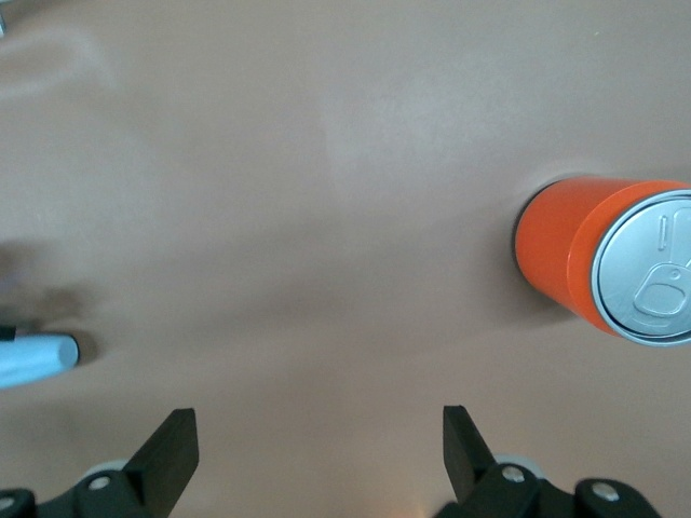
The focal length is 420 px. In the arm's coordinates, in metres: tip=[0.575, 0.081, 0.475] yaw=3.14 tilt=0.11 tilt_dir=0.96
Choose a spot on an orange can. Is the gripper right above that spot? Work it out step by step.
Orange can: at (603, 243)
Spot straight below the gripper: (358, 235)
Gap right in the picture ~ 0.254 m
Gap up in the picture ~ 0.020 m
Picture right, in the arm's axes = (cos(yaw), sin(yaw)) = (cos(3.14), sin(3.14)) = (-1.000, 0.002)
Picture up, in the arm's axes = (-sin(yaw), cos(yaw)) = (-0.002, -1.000)
Move = gap right * picture right + gap up * picture up = 0.254 * (-1.000, 0.002) + 0.020 * (-0.002, -1.000) = (-0.254, -0.019) m
Target = tip + move = (0.575, 0.081) + (-0.254, -0.019) = (0.321, 0.062) m
Distance to move = sqrt((-0.254)**2 + (-0.019)**2) = 0.255 m
Lined up (within 0.02 m)? 0.255 >= 0.02, so no
